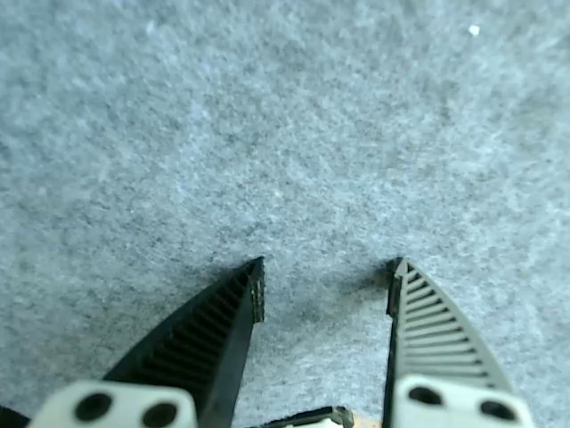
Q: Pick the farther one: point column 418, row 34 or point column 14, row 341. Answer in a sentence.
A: Of point column 418, row 34 and point column 14, row 341, the more distant from the viewpoint is point column 14, row 341.
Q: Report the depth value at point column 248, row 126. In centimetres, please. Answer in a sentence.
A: The camera sees point column 248, row 126 at a depth of 11.5 cm.
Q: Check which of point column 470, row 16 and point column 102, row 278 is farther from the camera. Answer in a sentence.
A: Of point column 470, row 16 and point column 102, row 278, the more remote from the camera is point column 102, row 278.
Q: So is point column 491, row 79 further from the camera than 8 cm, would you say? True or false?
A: True.
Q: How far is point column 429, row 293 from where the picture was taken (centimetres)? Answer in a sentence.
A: From where the picture was taken, point column 429, row 293 is about 11.6 cm away.
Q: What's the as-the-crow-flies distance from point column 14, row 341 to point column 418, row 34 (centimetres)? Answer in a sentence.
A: A straight line from point column 14, row 341 to point column 418, row 34 would be 18.4 cm long.
